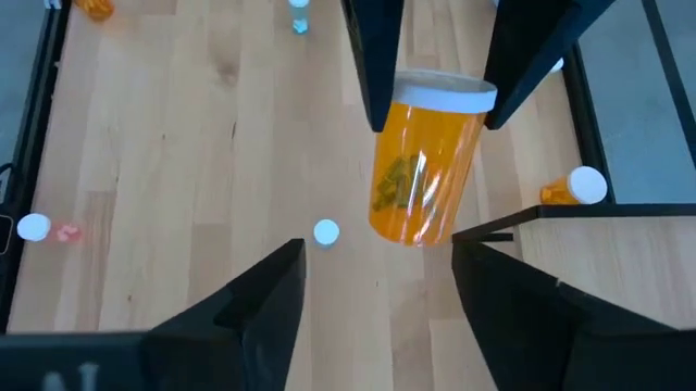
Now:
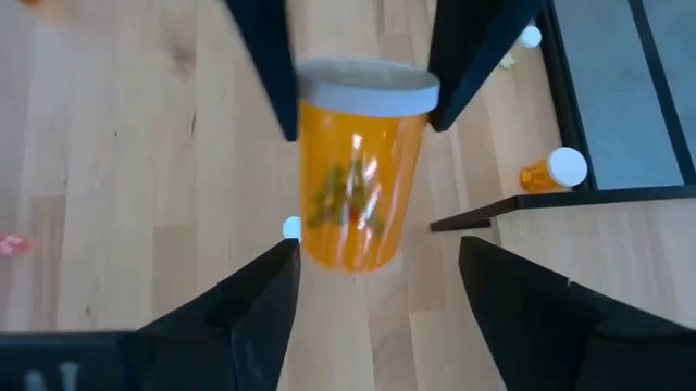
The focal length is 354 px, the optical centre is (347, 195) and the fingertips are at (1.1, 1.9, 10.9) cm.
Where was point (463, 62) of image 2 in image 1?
[519, 71]
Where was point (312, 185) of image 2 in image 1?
[381, 172]
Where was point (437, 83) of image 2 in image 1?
[495, 89]
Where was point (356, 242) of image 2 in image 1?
[418, 221]
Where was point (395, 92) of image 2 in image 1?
[463, 94]
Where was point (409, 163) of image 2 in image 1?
[467, 156]
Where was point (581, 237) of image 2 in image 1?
[600, 251]
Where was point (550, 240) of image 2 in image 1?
[571, 253]
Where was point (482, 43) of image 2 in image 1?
[536, 56]
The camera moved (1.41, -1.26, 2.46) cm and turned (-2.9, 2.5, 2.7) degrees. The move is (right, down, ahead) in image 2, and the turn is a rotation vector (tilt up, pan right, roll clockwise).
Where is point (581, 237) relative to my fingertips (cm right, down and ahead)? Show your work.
Match in image 1: (600, 251)
Lens distortion: small
Without the rotation = (600, 251) rotated by (2.9, -2.5, -2.7) degrees = (578, 220)
Shift in y = 220 - 237 = -17 px
Pixels from centre = 220 - 195 = 25 px
Depth = (focal length * move down - pixels from centre * move ahead) / shift = (354 * (-1.26) - 25 * 2.46) / (-17) = (-446.04 - 61.5) / (-17) = -507.54 / (-17) = 29.9 cm
Right of the camera ~ 20.0 cm
Down from the camera ~ 3.6 cm
Offset = (right, down, depth) - fingertips = (20.0, 3.6, 29.9) - (1.1, 1.9, 10.9) = (18.9, 1.7, 19.0) cm
If I closed now, would that point be between the fingertips? no
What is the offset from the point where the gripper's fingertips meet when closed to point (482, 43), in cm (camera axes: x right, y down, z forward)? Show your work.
Match in image 1: (536, 56)
Lens distortion: too large to triangulate
Depth ~ 9.6 cm
Right of the camera = (x - centre x) * depth / focal length = (482 - 347) * 9.6 / 354 = 3.7 cm
Down from the camera = (y - centre y) * depth / focal length = (43 - 195) * 9.6 / 354 = -4.1 cm
Offset = (right, down, depth) - fingertips = (3.7, -4.1, 9.6) - (1.1, 1.9, 10.9) = (2.6, -6.0, -1.3) cm
If I closed now, would that point be between the fingertips? no
